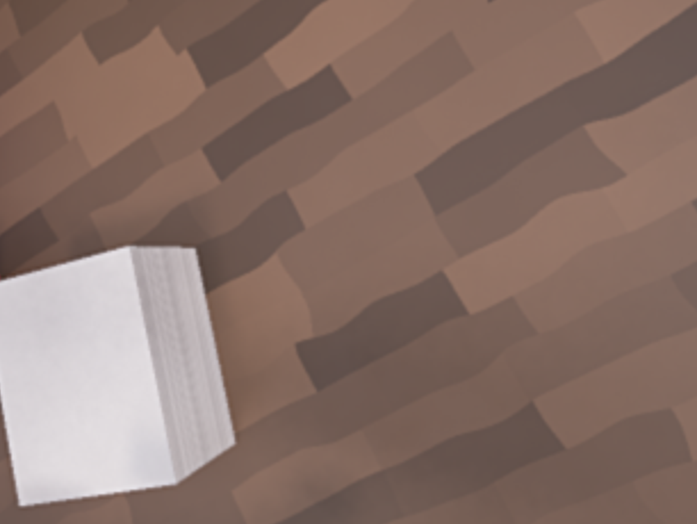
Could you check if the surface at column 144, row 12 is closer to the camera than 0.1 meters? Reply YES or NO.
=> NO
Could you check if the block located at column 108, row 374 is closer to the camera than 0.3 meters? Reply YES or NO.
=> YES
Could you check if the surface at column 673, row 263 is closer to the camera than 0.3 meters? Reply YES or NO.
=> YES
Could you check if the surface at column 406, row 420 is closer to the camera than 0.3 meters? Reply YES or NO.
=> YES
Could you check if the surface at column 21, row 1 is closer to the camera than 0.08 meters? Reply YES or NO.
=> NO
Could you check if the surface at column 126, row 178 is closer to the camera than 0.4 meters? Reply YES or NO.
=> YES
